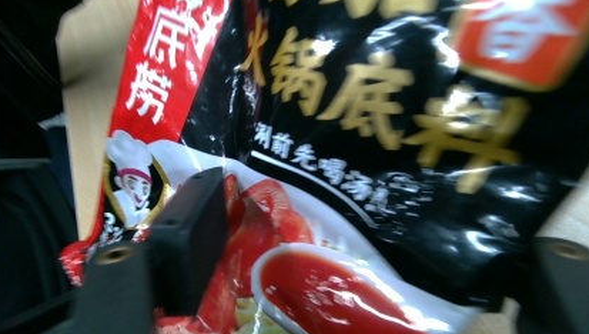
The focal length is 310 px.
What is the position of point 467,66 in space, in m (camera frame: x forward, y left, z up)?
(0.068, -0.038, 0.022)

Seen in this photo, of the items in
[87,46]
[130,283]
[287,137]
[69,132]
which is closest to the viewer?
[130,283]

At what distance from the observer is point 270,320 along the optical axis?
0.278 ft

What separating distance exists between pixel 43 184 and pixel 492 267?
36.4 centimetres

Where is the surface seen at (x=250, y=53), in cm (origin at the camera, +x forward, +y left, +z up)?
(9.3, 1.3, 3.4)

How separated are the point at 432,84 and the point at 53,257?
28.4cm

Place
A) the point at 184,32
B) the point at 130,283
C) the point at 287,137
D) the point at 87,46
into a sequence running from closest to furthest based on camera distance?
the point at 130,283 < the point at 287,137 < the point at 184,32 < the point at 87,46

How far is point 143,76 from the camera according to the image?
0.400 ft

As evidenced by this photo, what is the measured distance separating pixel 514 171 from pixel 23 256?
0.303 meters

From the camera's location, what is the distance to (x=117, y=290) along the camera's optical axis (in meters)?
0.059

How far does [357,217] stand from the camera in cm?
8.0

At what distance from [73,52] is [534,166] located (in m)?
0.403

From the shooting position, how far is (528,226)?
69 mm

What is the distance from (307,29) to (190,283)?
70 millimetres

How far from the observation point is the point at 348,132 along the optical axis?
0.257 feet

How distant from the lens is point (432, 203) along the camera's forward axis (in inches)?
2.93

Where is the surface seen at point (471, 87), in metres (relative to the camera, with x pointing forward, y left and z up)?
(0.068, -0.039, 0.018)

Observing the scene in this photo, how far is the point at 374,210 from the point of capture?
79 millimetres

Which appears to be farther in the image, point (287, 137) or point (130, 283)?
point (287, 137)

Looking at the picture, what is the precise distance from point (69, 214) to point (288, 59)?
0.273 metres

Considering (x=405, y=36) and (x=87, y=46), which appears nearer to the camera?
(x=405, y=36)

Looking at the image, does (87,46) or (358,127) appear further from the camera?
(87,46)

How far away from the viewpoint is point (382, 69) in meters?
0.074
